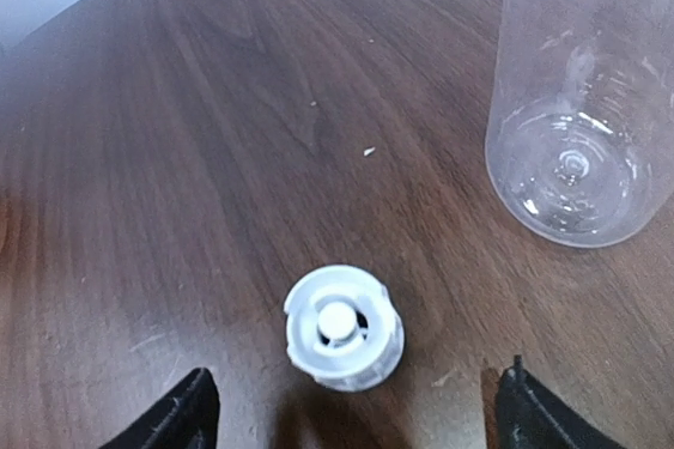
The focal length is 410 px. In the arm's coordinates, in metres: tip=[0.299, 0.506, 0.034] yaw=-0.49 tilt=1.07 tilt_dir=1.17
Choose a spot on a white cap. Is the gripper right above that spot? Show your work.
White cap: pixel (342, 323)
Going straight down, the gripper lands at: (366, 402)
Gap right in the picture ≈ -0.002 m
Gap up in the picture ≈ 0.017 m
Picture right, in the arm's axes = (cos(yaw), sin(yaw)) = (cos(-0.49), sin(-0.49)) = (0.882, -0.471)
Picture up, in the arm's axes = (-sin(yaw), cos(yaw)) = (0.471, 0.882)
Move = gap right * picture right + gap up * picture up = -0.002 * (0.882, -0.471) + 0.017 * (0.471, 0.882) = (0.006, 0.016) m
Goal = tip + move = (0.299, 0.506) + (0.006, 0.016) = (0.305, 0.522) m
Length of the move = sqrt(0.006^2 + 0.016^2) = 0.017 m
Lined up (within 0.02 m)? 0.017 < 0.02, so yes
